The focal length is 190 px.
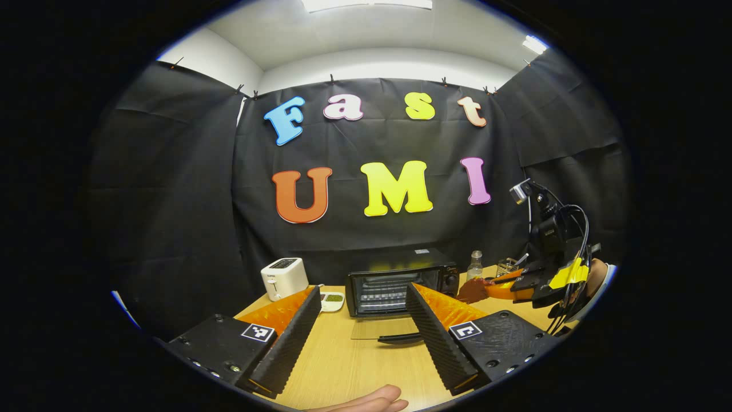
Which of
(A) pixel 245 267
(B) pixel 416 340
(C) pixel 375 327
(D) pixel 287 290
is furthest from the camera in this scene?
(A) pixel 245 267

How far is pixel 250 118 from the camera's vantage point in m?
0.763

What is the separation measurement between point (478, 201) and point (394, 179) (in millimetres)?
459

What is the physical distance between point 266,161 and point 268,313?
2.933ft

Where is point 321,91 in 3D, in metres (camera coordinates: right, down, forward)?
(-0.249, -0.776, 0.832)

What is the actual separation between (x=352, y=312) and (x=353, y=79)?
1299 millimetres

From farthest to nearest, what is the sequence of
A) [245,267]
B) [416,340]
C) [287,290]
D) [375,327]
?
[245,267], [287,290], [375,327], [416,340]

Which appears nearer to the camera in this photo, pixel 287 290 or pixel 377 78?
pixel 287 290

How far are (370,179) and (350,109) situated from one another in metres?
0.464

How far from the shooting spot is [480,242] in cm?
79.7

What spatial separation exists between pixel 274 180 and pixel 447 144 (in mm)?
911

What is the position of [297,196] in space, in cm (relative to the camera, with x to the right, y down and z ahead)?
(-31.1, -6.6, 79.9)

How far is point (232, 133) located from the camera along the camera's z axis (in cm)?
67.7

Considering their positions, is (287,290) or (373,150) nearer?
(287,290)

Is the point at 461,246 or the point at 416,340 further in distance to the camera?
the point at 461,246

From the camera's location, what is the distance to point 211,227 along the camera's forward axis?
57.8 centimetres

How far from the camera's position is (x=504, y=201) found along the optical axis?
79.1 centimetres

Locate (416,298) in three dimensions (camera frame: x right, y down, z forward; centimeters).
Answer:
(3.7, 7.2, 11.2)

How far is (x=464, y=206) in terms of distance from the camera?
0.804 m

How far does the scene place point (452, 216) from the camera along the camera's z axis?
805 mm

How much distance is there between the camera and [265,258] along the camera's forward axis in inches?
31.01

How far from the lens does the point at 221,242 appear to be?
61.8 cm

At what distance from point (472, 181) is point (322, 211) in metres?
0.766
